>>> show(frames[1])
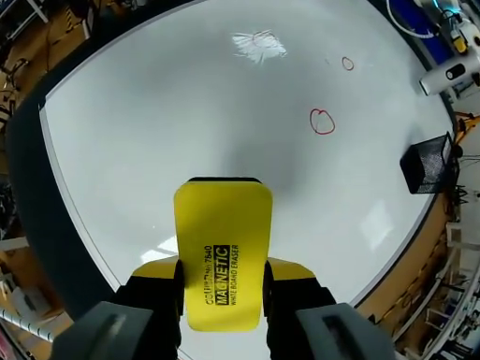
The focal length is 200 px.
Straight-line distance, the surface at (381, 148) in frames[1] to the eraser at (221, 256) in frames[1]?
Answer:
306 mm
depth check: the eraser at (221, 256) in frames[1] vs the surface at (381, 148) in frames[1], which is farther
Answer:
the surface at (381, 148) in frames[1]
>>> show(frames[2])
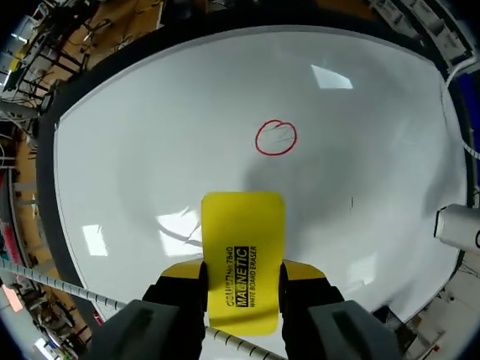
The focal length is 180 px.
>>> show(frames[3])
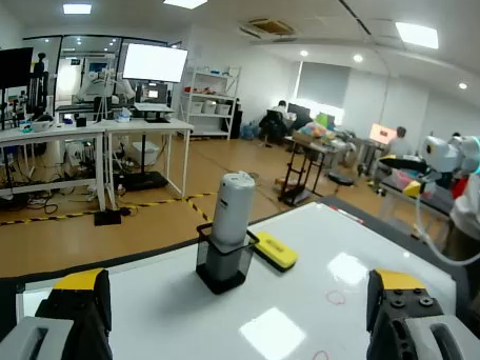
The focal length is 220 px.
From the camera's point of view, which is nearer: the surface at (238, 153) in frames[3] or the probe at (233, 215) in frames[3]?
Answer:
the probe at (233, 215) in frames[3]
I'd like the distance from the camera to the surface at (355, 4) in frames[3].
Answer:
1850 mm
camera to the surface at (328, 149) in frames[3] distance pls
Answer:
2095 mm
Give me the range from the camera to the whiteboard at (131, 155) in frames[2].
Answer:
178 mm
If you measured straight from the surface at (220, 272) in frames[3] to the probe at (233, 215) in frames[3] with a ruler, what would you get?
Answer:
110 mm
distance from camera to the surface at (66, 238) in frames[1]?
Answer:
191 mm
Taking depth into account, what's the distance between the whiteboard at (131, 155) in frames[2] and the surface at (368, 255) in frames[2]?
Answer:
315 mm
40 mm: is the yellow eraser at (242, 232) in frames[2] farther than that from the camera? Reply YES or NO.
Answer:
YES
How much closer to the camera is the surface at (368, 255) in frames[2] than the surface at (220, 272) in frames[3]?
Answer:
172 mm
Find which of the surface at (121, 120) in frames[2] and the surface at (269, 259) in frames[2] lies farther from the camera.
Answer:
the surface at (121, 120) in frames[2]
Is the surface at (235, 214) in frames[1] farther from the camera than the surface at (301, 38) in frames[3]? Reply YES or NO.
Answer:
NO
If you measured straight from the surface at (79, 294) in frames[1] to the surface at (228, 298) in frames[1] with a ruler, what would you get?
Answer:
274 mm
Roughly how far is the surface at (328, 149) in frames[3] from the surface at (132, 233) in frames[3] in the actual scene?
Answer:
1945 mm
